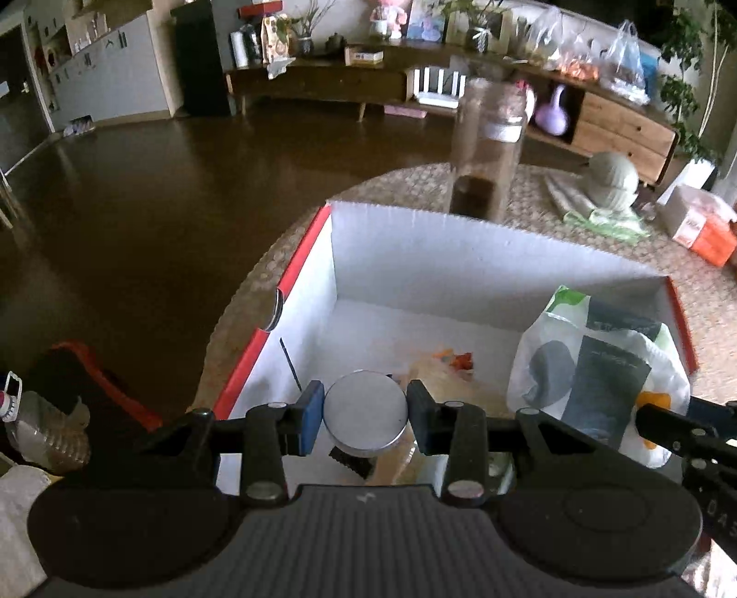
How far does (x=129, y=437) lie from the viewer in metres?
0.546

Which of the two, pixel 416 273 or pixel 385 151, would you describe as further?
pixel 385 151

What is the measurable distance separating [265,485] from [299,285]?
16.1 centimetres

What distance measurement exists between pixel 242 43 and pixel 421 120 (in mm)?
1225

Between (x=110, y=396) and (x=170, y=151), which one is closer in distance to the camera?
(x=110, y=396)

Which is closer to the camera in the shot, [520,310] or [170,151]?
[520,310]

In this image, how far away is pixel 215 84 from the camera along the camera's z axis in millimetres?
1788

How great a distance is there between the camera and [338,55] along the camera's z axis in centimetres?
155.3

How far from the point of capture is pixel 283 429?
96 millimetres

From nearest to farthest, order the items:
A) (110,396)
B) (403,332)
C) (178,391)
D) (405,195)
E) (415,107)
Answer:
(403,332), (405,195), (110,396), (178,391), (415,107)

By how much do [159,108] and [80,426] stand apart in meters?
2.663

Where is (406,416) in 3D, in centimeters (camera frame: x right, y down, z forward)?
(1.6, 4.2, 12.8)

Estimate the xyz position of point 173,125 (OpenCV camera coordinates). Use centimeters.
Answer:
(-145.2, -137.6, 206.3)

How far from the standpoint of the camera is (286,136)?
5.573 ft

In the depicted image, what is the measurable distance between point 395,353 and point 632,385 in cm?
18.6

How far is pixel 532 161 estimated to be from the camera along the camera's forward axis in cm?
146.8

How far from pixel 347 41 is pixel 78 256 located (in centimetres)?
177.9

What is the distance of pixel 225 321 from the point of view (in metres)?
0.310

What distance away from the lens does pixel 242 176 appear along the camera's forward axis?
4.862 ft

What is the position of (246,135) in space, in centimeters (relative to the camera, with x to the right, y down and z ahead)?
(-70.1, -101.2, 177.2)

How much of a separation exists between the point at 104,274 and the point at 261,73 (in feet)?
4.694

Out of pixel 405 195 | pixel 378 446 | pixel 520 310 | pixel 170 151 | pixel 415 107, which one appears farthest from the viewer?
pixel 170 151

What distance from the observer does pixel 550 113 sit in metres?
1.259
